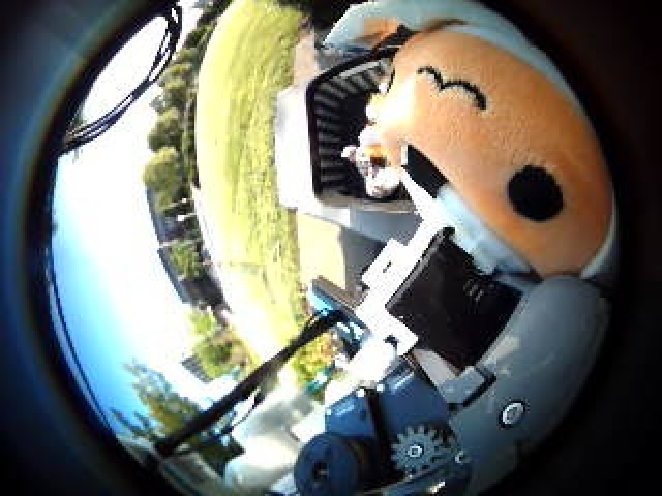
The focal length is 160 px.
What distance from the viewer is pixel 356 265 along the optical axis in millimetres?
1388

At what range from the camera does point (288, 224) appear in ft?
6.135

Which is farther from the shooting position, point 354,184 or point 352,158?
point 354,184

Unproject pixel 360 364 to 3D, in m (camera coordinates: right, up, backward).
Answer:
(0.081, -0.318, -0.344)

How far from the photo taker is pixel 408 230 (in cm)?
43.3

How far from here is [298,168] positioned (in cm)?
63.7

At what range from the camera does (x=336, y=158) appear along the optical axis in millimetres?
450

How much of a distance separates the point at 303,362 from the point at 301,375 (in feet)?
0.617

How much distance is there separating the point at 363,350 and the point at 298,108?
2.954ft

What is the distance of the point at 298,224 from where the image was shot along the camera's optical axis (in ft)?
5.864

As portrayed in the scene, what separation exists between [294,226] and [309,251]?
13.75 inches

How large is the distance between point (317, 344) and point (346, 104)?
236.9 cm

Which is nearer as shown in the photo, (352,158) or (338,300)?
(352,158)

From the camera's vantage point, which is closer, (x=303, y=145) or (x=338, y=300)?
(x=338, y=300)

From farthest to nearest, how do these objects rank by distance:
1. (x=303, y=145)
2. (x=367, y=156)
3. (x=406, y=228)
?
(x=303, y=145), (x=406, y=228), (x=367, y=156)

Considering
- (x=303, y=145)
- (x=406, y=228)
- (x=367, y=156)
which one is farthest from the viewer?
(x=303, y=145)

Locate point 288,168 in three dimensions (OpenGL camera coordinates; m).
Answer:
(-0.195, 0.357, -0.683)

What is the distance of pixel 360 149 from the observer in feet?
1.139

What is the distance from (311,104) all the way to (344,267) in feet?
4.393

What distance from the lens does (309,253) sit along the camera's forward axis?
1836 millimetres

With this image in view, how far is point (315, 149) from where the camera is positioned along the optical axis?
391 mm

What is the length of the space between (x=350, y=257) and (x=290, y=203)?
807 mm

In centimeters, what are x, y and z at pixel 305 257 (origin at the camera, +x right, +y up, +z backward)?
(-30.8, -16.6, -193.1)
